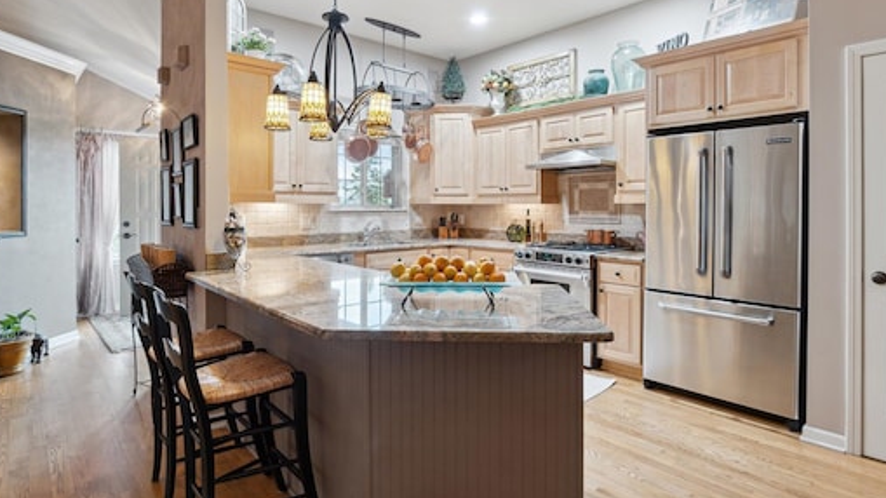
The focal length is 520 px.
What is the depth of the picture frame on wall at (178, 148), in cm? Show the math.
Edges: (179, 123), (179, 177)
Physical size ≈ 37.0 cm
Size in pixels = 177 - 123 = 54 px
Depth = focal length × physical size / size in pixels = 520 × 37.0 / 54 = 356.3 cm
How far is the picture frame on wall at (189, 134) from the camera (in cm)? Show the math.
Edges: (189, 114), (190, 149)
Physical size ≈ 21.9 cm
Size in pixels = √((190 - 189)² + (149 - 114)²) = 35 px
Depth = focal length × physical size / size in pixels = 520 × 21.9 / 35 = 325.4 cm
